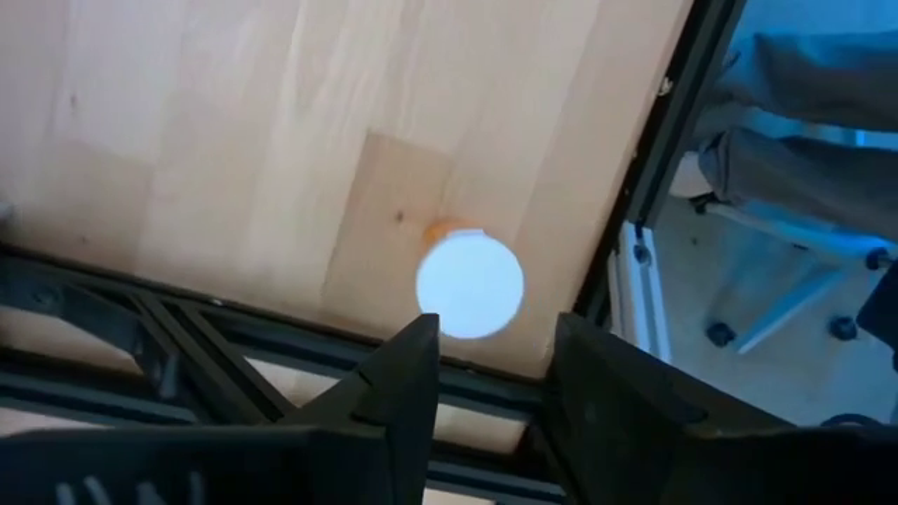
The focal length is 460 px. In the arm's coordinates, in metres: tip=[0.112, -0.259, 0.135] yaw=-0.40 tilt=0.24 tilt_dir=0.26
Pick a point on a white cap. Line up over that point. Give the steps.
White cap: at (469, 286)
Going straight down, the gripper lands at: (441, 263)
Offset right in the picture ≈ 0.011 m
Offset up in the picture ≈ -0.011 m
Picture right, in the arm's axes = (cos(yaw), sin(yaw)) = (cos(-0.40), sin(-0.40)) = (0.921, -0.389)
Picture up, in the arm's axes = (-sin(yaw), cos(yaw)) = (0.389, 0.921)
Move = offset right · picture right + offset up · picture up = 0.011 · (0.921, -0.389) + (-0.011) · (0.389, 0.921) = (0.006, -0.014) m
Target = tip + move = (0.112, -0.259) + (0.006, -0.014) = (0.118, -0.273) m
Distance to move = √(0.006² + (-0.014)²) = 0.015 m
Lined up before moving (within 0.02 m)? 0.015 < 0.02, so yes
